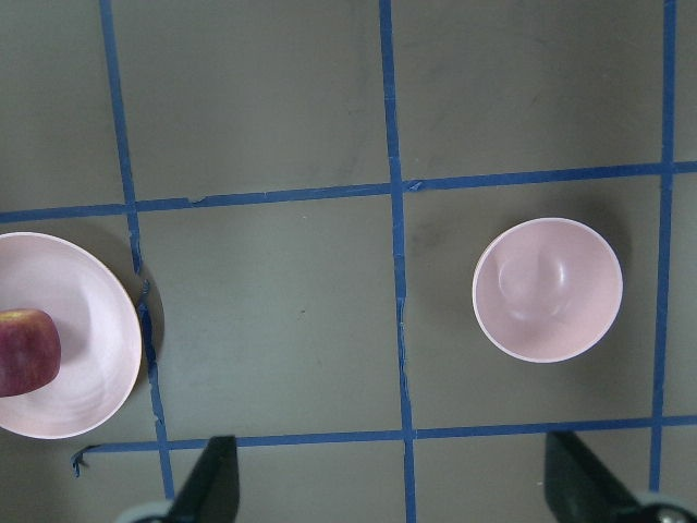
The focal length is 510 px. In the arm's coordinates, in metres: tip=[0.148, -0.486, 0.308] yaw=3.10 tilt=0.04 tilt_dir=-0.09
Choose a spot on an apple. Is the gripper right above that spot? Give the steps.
Apple: at (29, 342)
Where the gripper would land: (378, 292)
Error right in the image ≈ -0.292 m
Error up in the image ≈ -0.028 m
Image right, in the arm's axes = (cos(yaw), sin(yaw)) = (cos(3.10), sin(3.10)) = (-0.999, 0.042)
Image up, in the arm's axes = (-sin(yaw), cos(yaw)) = (-0.042, -0.999)
Move = error right · image right + error up · image up = -0.292 · (-0.999, 0.042) + (-0.028) · (-0.042, -0.999) = (0.293, 0.016) m
New position = tip + move = (0.148, -0.486) + (0.293, 0.016) = (0.441, -0.470) m
Length of the move = √(0.293² + 0.016²) = 0.293 m
Lined up (within 0.02 m)? 0.293 ≥ 0.02, so no
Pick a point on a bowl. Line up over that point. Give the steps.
Bowl: at (548, 277)
Where the gripper would land: (378, 292)
Error right in the image ≈ 0.150 m
Error up in the image ≈ 0.012 m
Image right, in the arm's axes = (cos(yaw), sin(yaw)) = (cos(3.10), sin(3.10)) = (-0.999, 0.042)
Image up, in the arm's axes = (-sin(yaw), cos(yaw)) = (-0.042, -0.999)
Move = error right · image right + error up · image up = 0.150 · (-0.999, 0.042) + 0.012 · (-0.042, -0.999) = (-0.150, -0.006) m
New position = tip + move = (0.148, -0.486) + (-0.150, -0.006) = (-0.002, -0.492) m
Length of the move = √((-0.150)² + (-0.006)²) = 0.150 m
Already lined up (within 0.02 m)? 0.150 ≥ 0.02, so no
